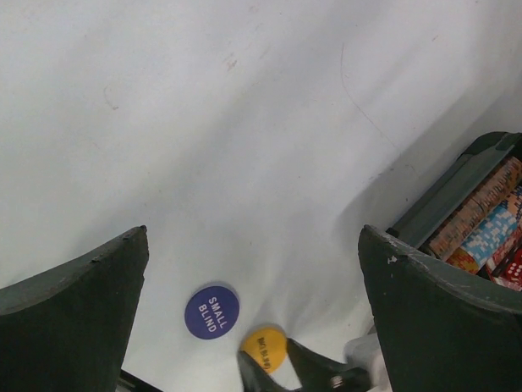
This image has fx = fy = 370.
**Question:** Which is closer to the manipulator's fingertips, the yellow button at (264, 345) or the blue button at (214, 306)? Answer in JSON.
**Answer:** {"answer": "blue button"}

